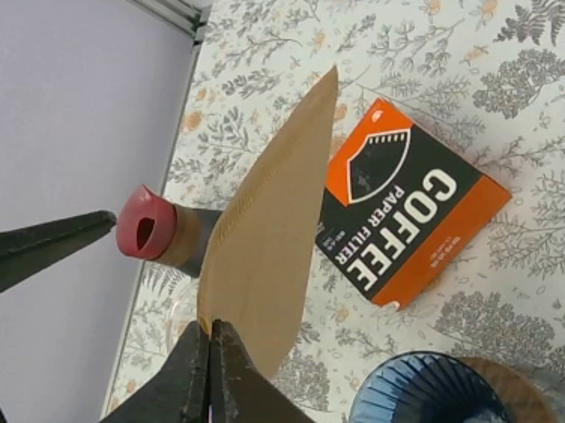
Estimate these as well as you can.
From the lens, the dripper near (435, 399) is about 36.2 cm away.
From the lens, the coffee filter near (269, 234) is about 16.9 cm away.
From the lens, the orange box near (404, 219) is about 48.0 cm away.
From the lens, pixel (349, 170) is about 52.9 cm away.
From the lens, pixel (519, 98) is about 51.4 cm away.
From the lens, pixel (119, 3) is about 84.1 cm away.
